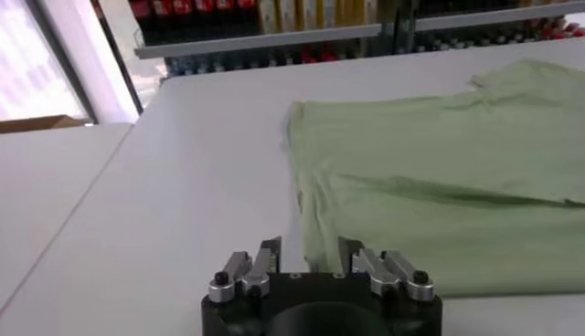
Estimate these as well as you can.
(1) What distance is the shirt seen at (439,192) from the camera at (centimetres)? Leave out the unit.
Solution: 29.6
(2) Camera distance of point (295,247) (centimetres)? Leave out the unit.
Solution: 27.5
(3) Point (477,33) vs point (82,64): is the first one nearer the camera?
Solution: Yes.
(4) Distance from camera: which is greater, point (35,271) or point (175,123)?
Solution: point (175,123)
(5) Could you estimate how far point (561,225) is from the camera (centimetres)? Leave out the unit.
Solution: 25.9
